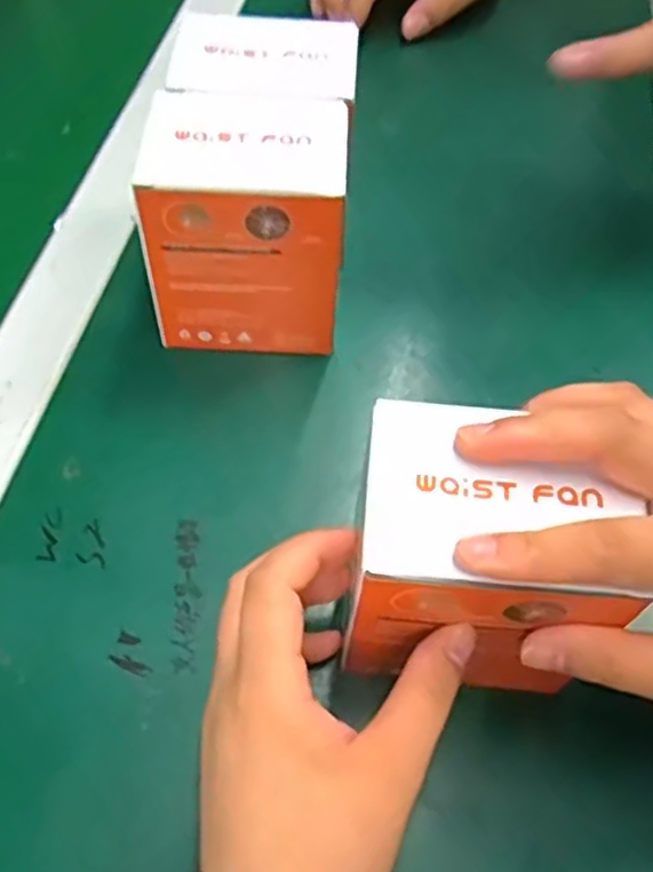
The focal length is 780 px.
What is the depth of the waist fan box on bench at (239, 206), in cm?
36.6
